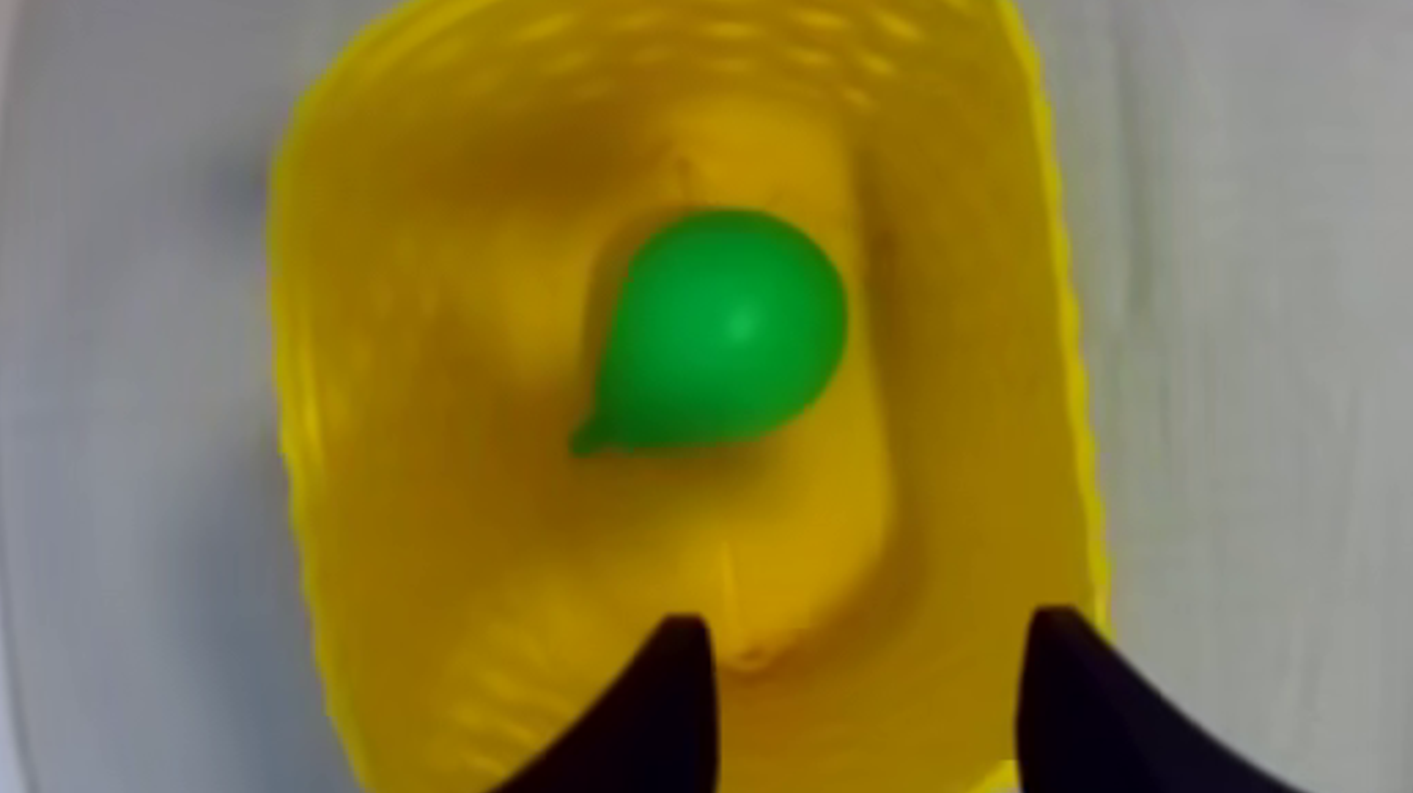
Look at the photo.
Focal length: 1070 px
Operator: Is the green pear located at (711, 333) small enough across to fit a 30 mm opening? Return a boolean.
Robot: false
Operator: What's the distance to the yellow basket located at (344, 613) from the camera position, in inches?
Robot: ~9.5 in
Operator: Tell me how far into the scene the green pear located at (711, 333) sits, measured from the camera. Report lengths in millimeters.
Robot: ~280 mm
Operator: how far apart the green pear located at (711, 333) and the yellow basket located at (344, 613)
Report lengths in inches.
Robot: ~4.8 in
